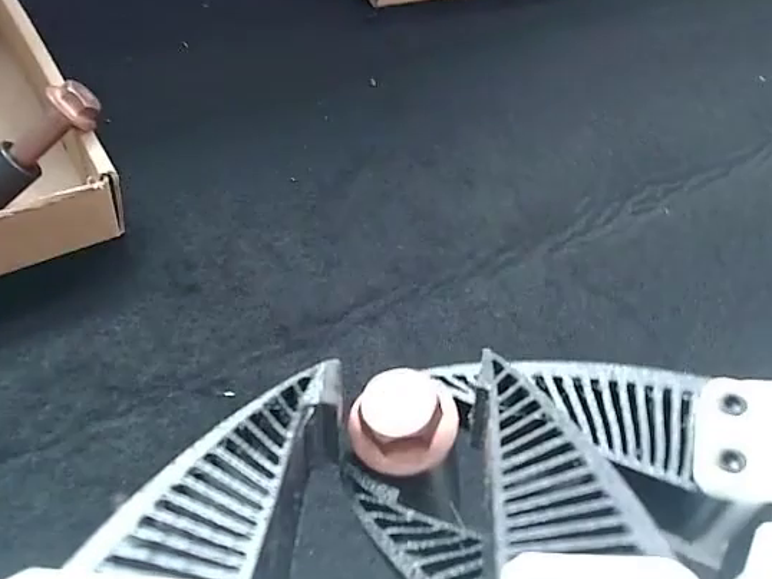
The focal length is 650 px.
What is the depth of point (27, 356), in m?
0.222
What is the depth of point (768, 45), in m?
0.366
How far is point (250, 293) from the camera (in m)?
0.247
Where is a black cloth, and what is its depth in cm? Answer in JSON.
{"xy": [603, 168], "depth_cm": 30.6}
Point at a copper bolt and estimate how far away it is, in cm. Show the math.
Position in the image: (73, 108)
Opposite edges: (12, 145), (92, 95)
Apparent size = √((92 − 12)² + (145 − 95)²) = 94 px
Real size ≈ 3.4 cm
Depth = focal length × real size ÷ apparent size = 650 × 3.4 ÷ 94 = 23.5 cm
